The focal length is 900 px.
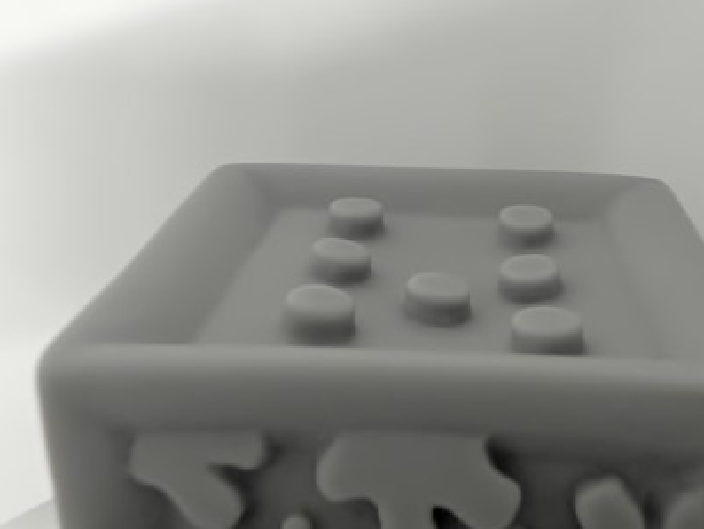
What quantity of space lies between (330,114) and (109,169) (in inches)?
1.30

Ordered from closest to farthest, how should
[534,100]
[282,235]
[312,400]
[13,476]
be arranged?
[312,400] < [282,235] < [534,100] < [13,476]

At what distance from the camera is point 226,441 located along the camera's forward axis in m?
0.07

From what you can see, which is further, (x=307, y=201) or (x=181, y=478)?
(x=307, y=201)

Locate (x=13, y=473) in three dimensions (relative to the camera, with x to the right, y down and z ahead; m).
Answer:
(-0.053, 0.033, 0.152)

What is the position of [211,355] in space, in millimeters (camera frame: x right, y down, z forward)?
(-11, 7, 72)

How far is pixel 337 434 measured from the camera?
7.2 cm

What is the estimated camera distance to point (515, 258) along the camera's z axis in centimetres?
8.8

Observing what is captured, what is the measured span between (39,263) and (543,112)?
0.254ft

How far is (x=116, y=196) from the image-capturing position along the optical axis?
0.13 meters

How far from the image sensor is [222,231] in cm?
9.5

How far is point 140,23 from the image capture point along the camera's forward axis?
126 mm

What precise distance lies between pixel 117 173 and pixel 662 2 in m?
0.08

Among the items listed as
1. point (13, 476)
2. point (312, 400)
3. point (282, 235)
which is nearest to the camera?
point (312, 400)

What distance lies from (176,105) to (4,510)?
73mm

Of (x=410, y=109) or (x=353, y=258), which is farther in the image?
(x=410, y=109)

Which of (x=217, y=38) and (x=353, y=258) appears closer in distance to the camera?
(x=353, y=258)

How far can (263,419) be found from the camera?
0.236 feet

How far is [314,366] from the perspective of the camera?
2.79 inches

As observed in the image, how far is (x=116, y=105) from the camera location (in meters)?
0.13

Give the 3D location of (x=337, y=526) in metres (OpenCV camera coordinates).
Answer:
(-0.001, 0.021, 0.076)

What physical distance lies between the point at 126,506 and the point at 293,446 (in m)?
0.01
